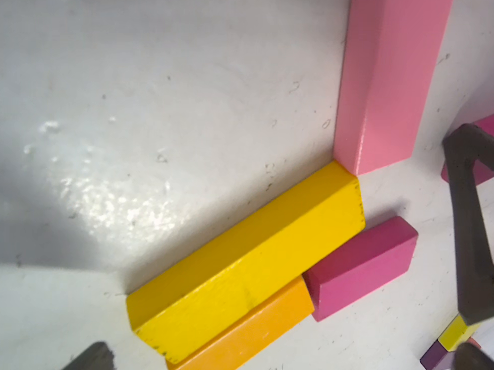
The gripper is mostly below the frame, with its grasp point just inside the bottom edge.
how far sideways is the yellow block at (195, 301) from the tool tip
left 31 millimeters
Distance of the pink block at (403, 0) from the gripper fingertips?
99 millimeters
